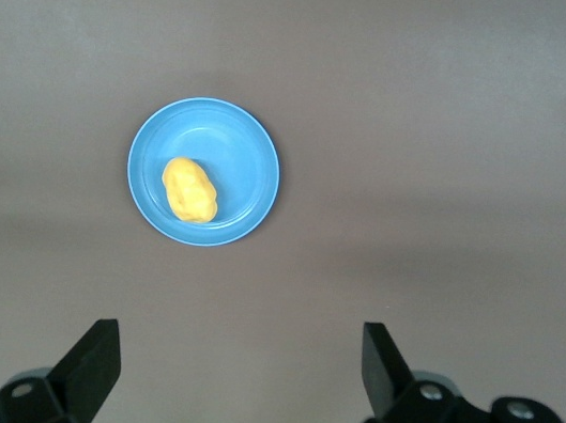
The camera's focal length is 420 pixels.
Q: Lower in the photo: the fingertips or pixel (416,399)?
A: In the photo, pixel (416,399) appears lower than the fingertips.
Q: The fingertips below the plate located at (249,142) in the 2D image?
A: Yes.
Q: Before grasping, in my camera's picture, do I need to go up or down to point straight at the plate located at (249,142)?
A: It has to go up to point at the plate located at (249,142).
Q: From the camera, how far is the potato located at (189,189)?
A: Somewhere near 51.4 cm.
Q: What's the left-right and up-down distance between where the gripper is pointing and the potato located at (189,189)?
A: Shift 8.8 cm left and 0.8 cm up.
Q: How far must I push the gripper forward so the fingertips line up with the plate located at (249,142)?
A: The plate located at (249,142): 39.9 cm.
